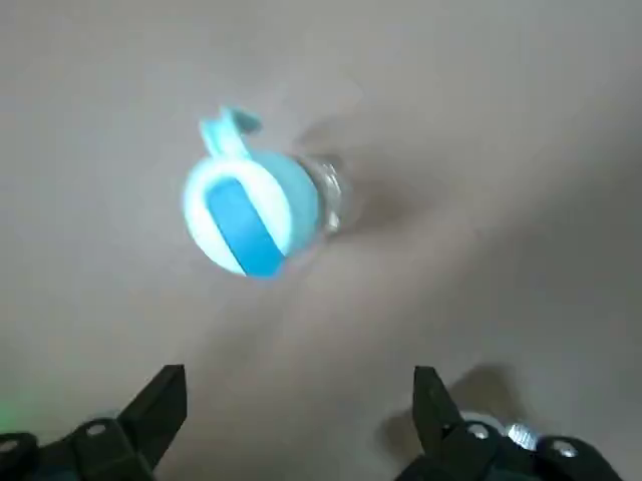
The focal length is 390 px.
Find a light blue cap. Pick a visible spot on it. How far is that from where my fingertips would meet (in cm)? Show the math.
Where the fingertips would meet: pixel (302, 372), depth: about 15.6 cm
Light blue cap: pixel (251, 200), depth: about 18.7 cm
Ahead = object depth - fingertip depth = 18.7 - 15.6 = 3.1 cm
Right of the fingertips: about -2.6 cm
Down from the fingertips: about -7.2 cm
Total distance = sqrt(ahead^2 + right^2 + down^2) = sqrt(3.1^2 + (-2.6)^2 + (-7.2)^2) = 8.3 cm
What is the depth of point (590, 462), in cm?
8.4
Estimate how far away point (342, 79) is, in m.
0.360
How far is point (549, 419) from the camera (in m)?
0.381
